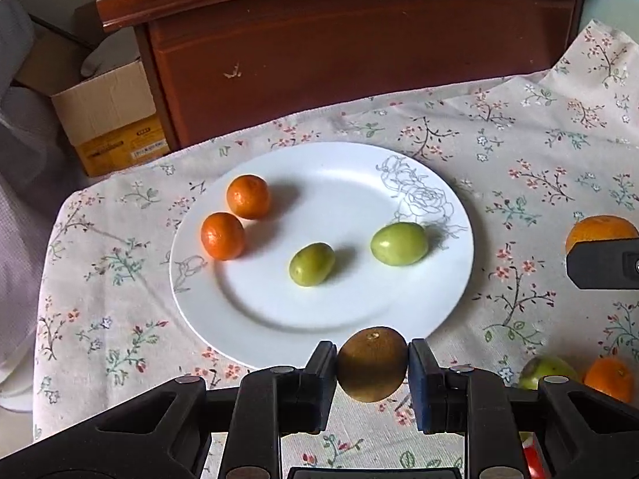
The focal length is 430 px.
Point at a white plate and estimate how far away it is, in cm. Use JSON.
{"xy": [317, 304], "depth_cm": 26.5}
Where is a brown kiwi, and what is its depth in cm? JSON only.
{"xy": [372, 362], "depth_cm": 14.6}
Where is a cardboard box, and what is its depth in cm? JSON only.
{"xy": [108, 118], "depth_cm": 42.4}
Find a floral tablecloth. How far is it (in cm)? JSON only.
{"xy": [578, 171], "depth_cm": 36.0}
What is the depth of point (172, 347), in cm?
24.6
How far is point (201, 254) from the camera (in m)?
0.283
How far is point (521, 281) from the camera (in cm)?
28.2
